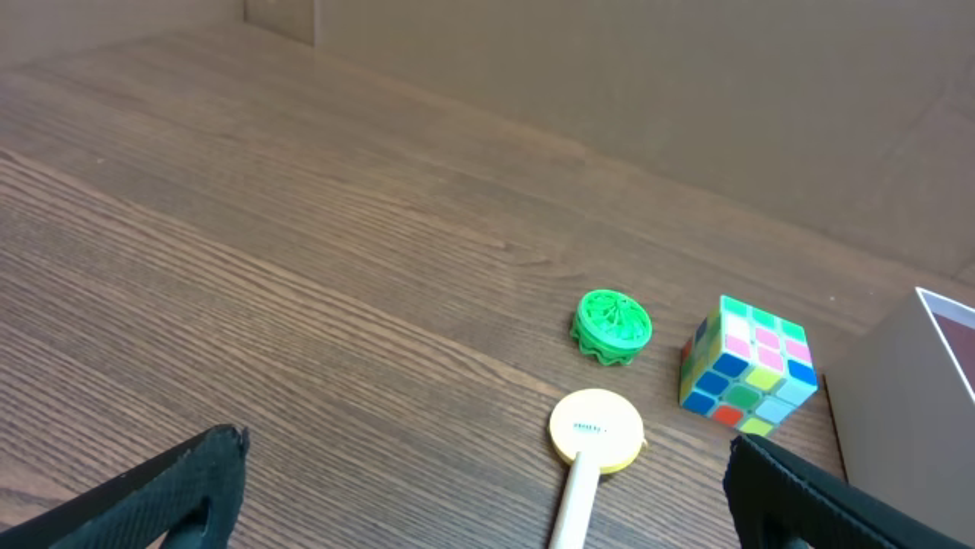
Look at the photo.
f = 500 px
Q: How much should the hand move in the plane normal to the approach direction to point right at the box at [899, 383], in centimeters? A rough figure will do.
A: 25 right, 11 down
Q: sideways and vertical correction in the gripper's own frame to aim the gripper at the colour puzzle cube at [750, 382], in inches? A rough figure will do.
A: 6 right, 4 down
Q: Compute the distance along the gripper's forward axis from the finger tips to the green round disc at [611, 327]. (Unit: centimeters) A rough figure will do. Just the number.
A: 21
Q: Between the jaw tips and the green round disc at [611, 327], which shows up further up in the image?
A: the green round disc at [611, 327]
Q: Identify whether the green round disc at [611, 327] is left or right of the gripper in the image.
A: right
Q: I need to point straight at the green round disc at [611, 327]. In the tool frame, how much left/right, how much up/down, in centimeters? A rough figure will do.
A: 8 right, 10 down
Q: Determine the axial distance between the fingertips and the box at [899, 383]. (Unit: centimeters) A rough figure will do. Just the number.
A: 16
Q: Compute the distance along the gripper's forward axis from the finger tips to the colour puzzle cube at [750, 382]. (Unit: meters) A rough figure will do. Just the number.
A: 0.16
